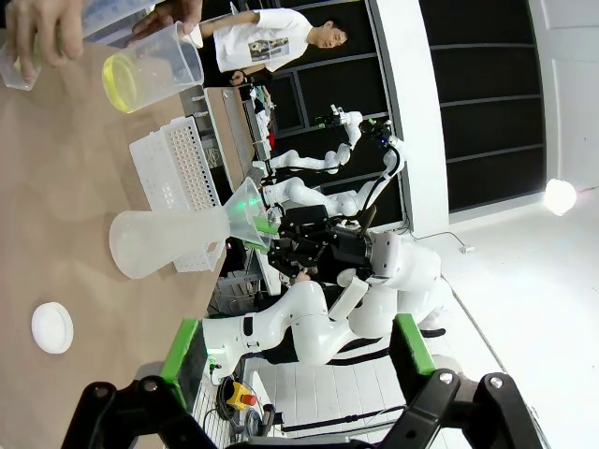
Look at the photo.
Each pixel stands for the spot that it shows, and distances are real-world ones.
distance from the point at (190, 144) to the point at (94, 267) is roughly 0.27 m
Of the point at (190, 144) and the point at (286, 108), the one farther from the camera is the point at (286, 108).
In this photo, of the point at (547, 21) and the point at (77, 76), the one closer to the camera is the point at (77, 76).
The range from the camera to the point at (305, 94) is 4.30 m.
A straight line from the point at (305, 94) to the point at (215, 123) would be 2.95 m long.
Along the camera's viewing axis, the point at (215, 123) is 1.68 m out.
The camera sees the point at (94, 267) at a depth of 0.38 m.
